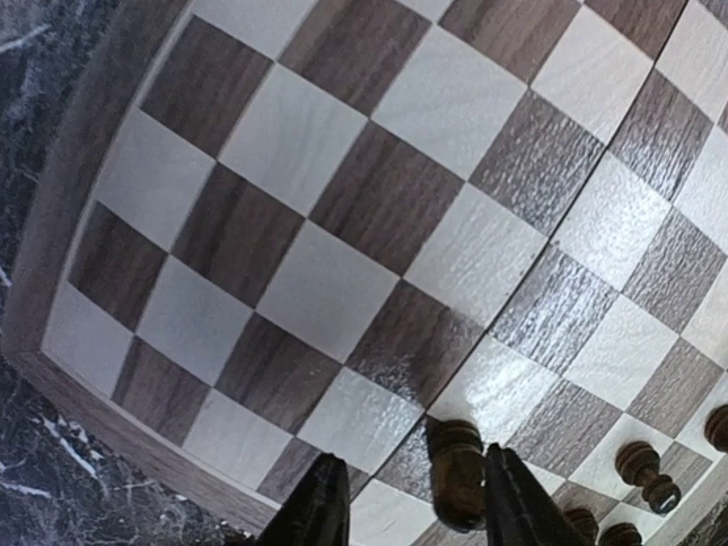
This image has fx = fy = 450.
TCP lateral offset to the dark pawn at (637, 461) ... 75 mm right
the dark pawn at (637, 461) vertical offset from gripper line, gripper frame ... 33 mm down
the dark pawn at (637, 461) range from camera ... 124 mm
